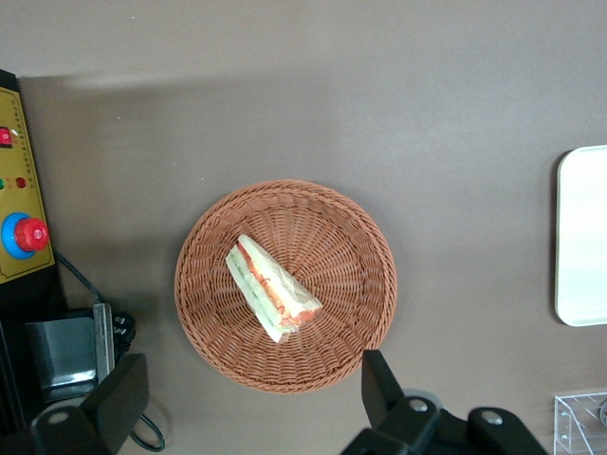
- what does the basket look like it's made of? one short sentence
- It looks like woven brown wicker.
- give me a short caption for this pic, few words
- Wrapped sandwich in a round basket
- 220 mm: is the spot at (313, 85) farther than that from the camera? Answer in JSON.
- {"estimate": true}
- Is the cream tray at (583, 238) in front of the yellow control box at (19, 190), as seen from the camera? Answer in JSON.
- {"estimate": false}
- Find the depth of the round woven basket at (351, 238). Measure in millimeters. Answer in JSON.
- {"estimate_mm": 507}
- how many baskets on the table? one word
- One
